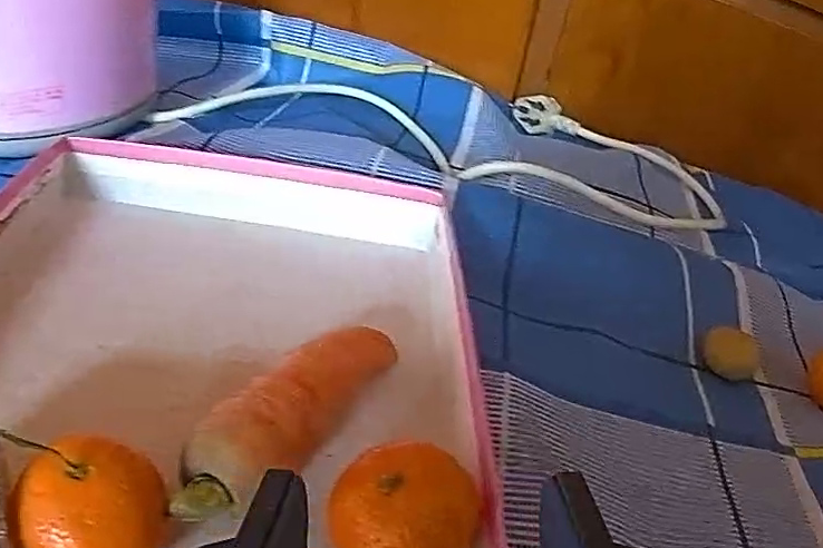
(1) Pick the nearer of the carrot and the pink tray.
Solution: The carrot
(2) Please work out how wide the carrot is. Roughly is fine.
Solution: 3 cm
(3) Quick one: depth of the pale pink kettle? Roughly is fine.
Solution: 29 cm
